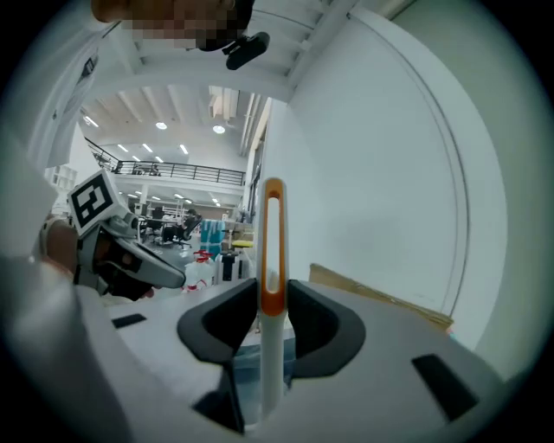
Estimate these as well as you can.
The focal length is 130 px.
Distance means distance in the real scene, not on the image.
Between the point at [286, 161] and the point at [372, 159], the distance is 100 centimetres.
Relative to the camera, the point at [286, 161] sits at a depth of 129 centimetres.
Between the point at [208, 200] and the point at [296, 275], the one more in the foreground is the point at [296, 275].
